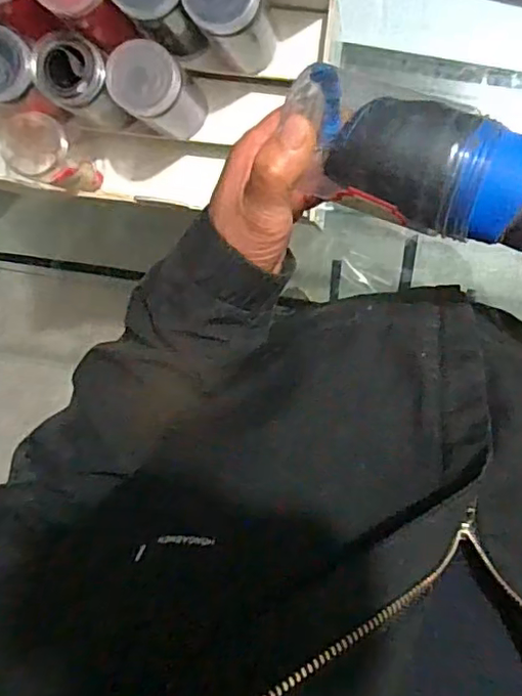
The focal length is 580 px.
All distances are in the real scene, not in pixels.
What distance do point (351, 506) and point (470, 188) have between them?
0.170 metres

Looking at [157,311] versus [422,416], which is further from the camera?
[157,311]

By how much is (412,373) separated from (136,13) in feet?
1.508

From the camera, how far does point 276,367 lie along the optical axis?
13.38 inches

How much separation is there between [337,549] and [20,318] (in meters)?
1.590

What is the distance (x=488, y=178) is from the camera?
0.280m

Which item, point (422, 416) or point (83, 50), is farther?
point (83, 50)

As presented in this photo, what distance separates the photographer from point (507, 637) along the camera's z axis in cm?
19.1

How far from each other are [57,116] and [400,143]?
1.736 ft

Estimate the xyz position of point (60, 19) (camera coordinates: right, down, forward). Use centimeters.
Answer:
(-19.1, -33.0, 60.7)

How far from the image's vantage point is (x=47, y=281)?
1662 millimetres

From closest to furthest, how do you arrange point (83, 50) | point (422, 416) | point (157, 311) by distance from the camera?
point (422, 416) < point (157, 311) < point (83, 50)

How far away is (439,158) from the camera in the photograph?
285 mm

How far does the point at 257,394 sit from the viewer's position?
32.1 centimetres

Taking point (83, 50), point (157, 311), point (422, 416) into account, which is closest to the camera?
point (422, 416)

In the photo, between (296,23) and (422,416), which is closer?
(422,416)

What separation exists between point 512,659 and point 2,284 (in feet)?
5.342

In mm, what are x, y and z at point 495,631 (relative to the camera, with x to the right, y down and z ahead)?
(83, 97, 193)

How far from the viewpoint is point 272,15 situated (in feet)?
2.073

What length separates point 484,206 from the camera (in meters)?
0.286

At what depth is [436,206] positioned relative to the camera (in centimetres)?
29.7

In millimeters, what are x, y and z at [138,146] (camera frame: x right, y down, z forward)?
(-148, -264, 781)

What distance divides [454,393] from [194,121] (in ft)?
1.790
